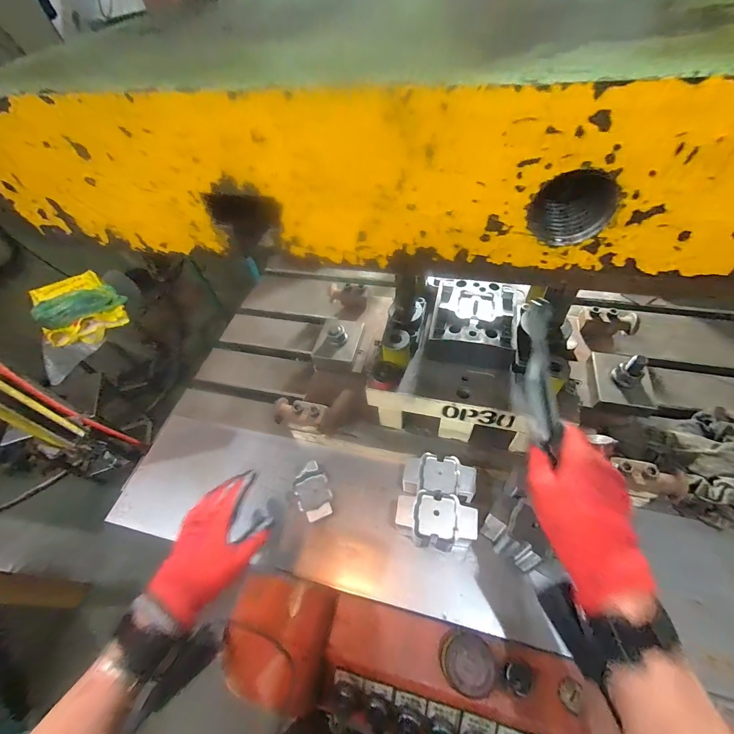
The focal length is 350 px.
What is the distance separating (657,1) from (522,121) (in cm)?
6.9

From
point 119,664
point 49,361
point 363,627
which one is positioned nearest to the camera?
point 119,664

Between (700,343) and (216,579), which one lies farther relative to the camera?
(700,343)

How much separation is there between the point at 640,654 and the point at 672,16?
1.183ft

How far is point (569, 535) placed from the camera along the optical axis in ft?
0.94

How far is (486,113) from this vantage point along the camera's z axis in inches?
4.69

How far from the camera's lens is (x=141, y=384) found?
1.68 meters

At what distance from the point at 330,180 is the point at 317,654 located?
0.52 m

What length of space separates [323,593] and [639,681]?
0.34 metres

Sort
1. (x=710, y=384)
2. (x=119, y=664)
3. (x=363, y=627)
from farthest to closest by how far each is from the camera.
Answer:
(x=710, y=384) → (x=363, y=627) → (x=119, y=664)

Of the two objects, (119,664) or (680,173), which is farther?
(119,664)

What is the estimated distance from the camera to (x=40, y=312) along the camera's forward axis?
1337 millimetres

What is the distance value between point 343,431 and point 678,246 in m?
0.51

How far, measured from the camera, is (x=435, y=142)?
130 mm

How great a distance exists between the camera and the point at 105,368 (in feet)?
4.92

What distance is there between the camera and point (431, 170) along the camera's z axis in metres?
0.14

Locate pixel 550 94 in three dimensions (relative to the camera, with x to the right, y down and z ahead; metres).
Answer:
(0.059, -0.088, 0.112)

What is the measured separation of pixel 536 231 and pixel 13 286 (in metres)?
2.11

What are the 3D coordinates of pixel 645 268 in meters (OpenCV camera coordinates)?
(0.120, -0.042, 0.149)

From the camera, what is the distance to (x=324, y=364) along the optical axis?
0.65 m

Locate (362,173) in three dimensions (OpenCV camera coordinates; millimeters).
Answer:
(-2, -82, 146)

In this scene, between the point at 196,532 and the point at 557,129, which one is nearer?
the point at 557,129

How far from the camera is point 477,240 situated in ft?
0.52
